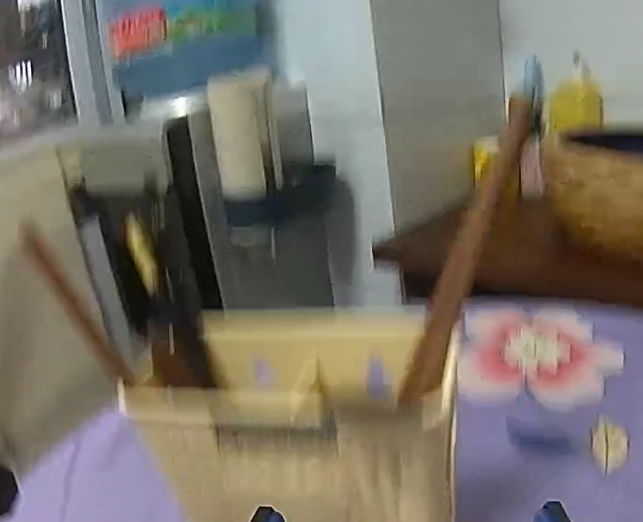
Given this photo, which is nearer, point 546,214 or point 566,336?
point 566,336

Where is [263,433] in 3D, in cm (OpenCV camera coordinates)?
(-2.4, 6.5, 20.8)

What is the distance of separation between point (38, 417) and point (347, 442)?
99.4cm

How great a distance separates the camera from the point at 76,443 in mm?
469

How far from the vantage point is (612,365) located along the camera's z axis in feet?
1.439

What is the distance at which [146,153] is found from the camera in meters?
0.801

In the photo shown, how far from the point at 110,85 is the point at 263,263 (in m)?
0.518

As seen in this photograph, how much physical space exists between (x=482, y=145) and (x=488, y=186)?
0.852 meters

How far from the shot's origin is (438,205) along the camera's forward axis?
3.226 feet

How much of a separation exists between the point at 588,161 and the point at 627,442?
0.393m

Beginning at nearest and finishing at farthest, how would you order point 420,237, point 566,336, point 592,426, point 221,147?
1. point 592,426
2. point 566,336
3. point 221,147
4. point 420,237

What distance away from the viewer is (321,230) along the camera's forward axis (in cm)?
101.9

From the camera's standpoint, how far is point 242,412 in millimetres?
206

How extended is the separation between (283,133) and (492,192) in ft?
2.406

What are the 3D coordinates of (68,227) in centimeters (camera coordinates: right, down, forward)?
(-48.5, -8.2, 100.1)

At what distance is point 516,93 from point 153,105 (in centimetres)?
70.7

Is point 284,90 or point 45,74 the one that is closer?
point 284,90

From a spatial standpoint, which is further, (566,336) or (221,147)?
(221,147)

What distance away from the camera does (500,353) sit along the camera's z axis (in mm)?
485

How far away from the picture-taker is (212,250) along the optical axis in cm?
85.2

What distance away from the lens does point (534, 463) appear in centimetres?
34.8

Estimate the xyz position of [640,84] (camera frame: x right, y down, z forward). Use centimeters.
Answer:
(57.2, -36.2, 89.4)

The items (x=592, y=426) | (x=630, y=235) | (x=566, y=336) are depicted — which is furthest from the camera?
(x=630, y=235)
